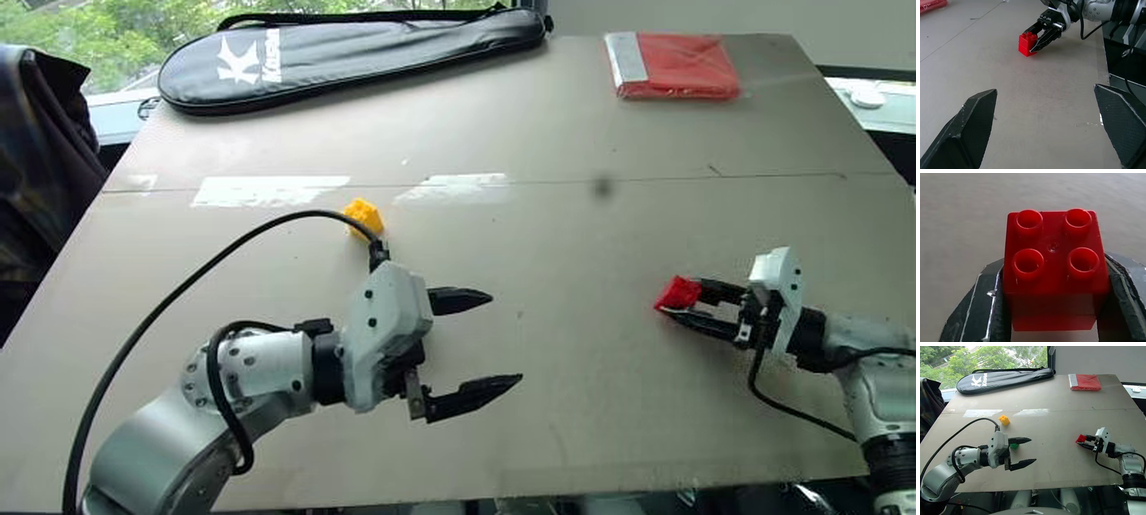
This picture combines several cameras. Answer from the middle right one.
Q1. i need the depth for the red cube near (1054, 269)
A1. 0.075 meters

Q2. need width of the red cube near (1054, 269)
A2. 0.030 meters

